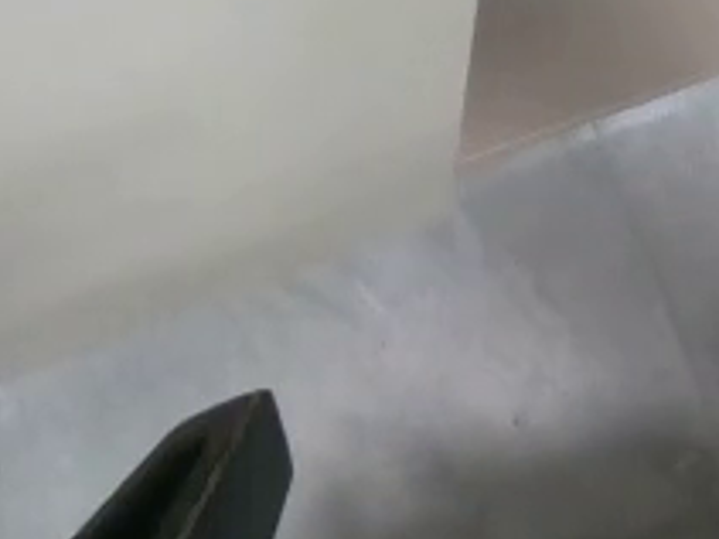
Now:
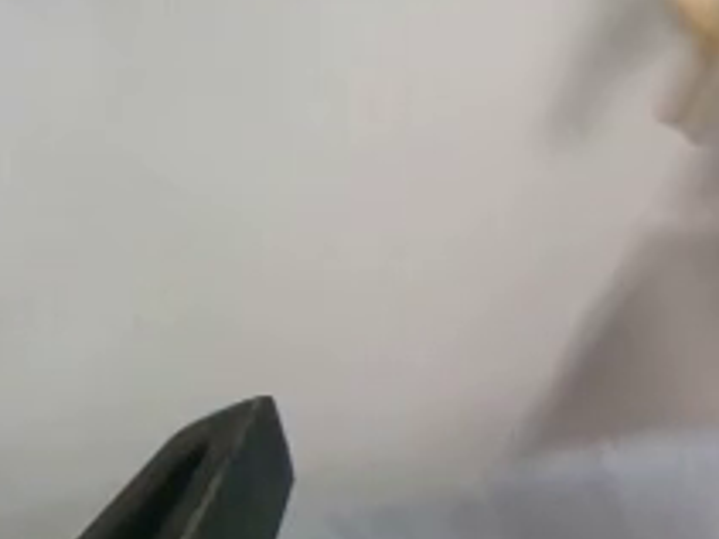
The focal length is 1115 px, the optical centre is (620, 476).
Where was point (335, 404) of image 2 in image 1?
[127, 201]
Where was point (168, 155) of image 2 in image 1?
out of view
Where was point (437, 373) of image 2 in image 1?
[258, 130]
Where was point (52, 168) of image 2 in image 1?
out of view
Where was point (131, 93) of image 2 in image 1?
out of view
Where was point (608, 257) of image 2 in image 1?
out of view
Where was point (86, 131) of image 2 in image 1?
out of view
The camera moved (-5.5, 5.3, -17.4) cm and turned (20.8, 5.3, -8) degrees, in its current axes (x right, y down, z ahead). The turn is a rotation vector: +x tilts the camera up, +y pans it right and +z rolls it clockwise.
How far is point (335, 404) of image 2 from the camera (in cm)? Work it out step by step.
Match in image 1: (127, 201)
Lens distortion: small
With the camera's turn undone = (127, 201) rotated by (-20.8, -5.3, 8) degrees = (33, 534)
Parallax in x = 33 - 335 = -302 px
Pixels from centre = 33 - 620 = -587 px
Depth = (focal length · move right - pixels from centre · move ahead) / parallax = (1115 · (-5.5) - (-587) · (-17.4)) / (-302) = (-6132.5 - 10213.8) / (-302) = -16346.3 / (-302) = 54.1 cm
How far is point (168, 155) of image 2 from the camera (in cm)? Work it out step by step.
Match in image 1: out of view, so can't triangulate
Estimated depth ≈ 30.5 cm
